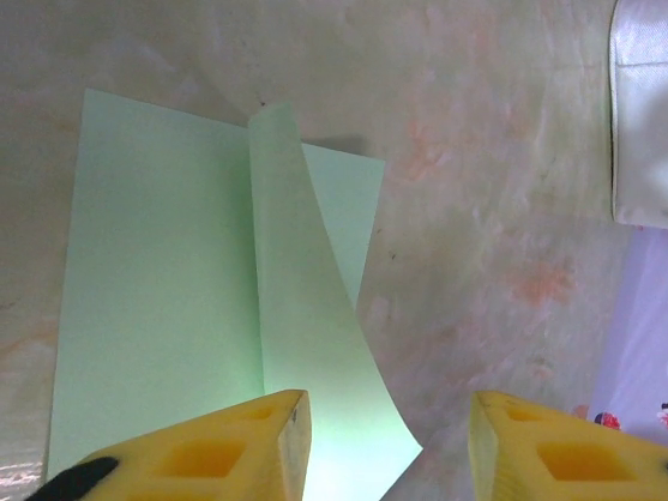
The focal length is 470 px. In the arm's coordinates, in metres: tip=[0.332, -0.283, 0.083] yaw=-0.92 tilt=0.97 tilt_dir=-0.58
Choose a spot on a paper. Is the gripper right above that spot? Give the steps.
Paper: pixel (161, 333)
Where the gripper would land: (198, 307)
Gap right in the image ~ -0.012 m
Gap up in the image ~ -0.004 m
Image right, in the arm's axes = (cos(yaw), sin(yaw)) = (cos(-0.92), sin(-0.92)) = (0.606, -0.796)
Image up, in the arm's axes = (-sin(yaw), cos(yaw)) = (0.796, 0.606)
Move = gap right * image right + gap up * image up = -0.012 * (0.606, -0.796) + (-0.004) * (0.796, 0.606) = (-0.010, 0.007) m
Target = tip + move = (0.332, -0.283) + (-0.010, 0.007) = (0.322, -0.276) m
Length of the move = sqrt((-0.010)**2 + 0.007**2) = 0.012 m
Lined up (within 0.02 m)? 0.012 < 0.02, so yes
